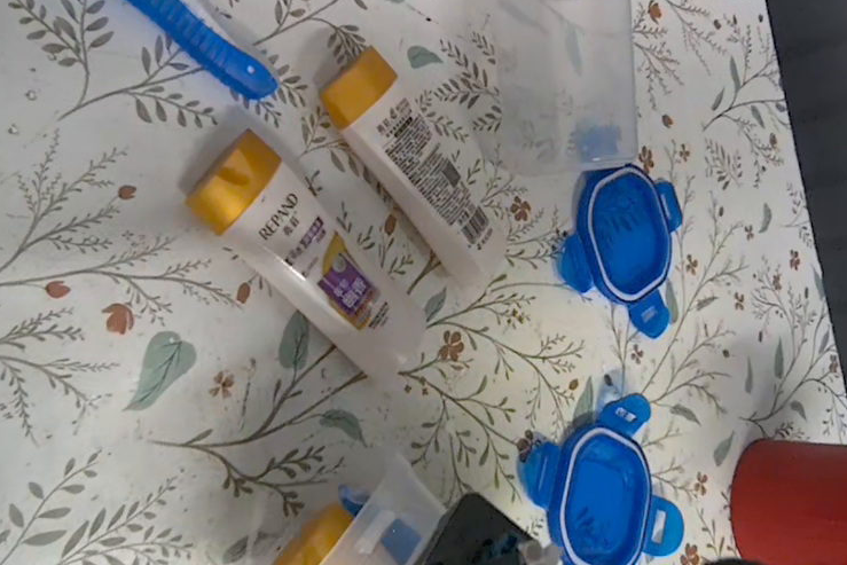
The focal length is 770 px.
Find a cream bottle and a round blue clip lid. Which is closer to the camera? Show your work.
Cream bottle: at (253, 198), depth ~ 31.1 cm
Round blue clip lid: at (620, 245), depth ~ 49.0 cm
Comparison: 31.1 < 49.0
Answer: cream bottle
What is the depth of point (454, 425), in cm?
39.5
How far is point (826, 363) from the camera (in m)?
0.645
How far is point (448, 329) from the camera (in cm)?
39.9
